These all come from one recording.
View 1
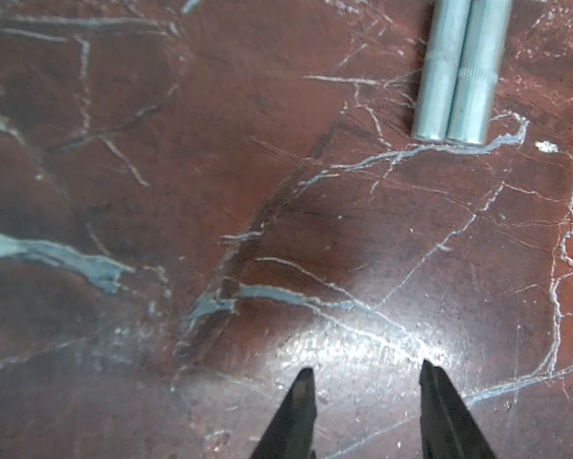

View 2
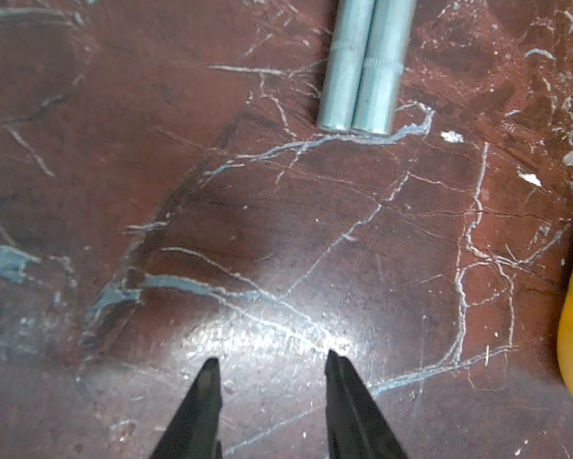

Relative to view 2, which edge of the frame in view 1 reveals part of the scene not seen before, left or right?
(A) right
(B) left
B

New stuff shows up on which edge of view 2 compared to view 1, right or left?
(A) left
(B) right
B

